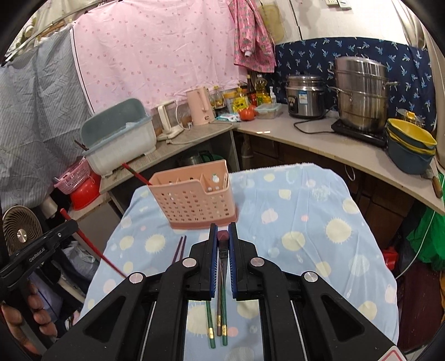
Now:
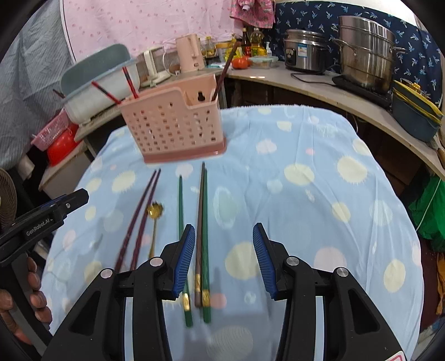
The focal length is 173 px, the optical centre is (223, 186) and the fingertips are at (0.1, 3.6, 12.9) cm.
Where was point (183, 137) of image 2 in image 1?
[203, 213]
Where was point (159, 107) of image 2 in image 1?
[183, 192]
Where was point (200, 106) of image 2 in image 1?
[216, 192]
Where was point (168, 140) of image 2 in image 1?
[191, 214]
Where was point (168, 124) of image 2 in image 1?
[191, 204]
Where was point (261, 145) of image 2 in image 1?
[265, 215]
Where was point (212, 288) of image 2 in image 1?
[228, 324]
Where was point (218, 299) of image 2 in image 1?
[232, 331]
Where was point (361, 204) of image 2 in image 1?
[342, 260]
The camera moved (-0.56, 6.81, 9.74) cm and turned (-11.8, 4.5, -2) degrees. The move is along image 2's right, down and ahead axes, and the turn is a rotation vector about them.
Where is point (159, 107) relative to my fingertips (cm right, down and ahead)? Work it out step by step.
Match in image 1: (183, 192)
Lens distortion: too large to triangulate
Estimated depth ~ 25.6 cm
Right of the camera ~ -10.9 cm
Down from the camera ~ -13.4 cm
Offset = (right, down, depth) - fingertips = (-10.9, -13.4, 25.6) - (0.1, 3.6, 12.9) = (-11.0, -17.0, 12.7) cm
Between the fingers? no
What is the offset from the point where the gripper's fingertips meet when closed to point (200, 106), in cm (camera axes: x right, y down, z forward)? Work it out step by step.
Match in image 1: (216, 192)
Lens distortion: too large to triangulate
Estimated depth ~ 25.9 cm
Right of the camera ~ -3.8 cm
Down from the camera ~ -13.1 cm
Offset = (right, down, depth) - fingertips = (-3.8, -13.1, 25.9) - (0.1, 3.6, 12.9) = (-3.9, -16.7, 13.0) cm
Between the fingers? no
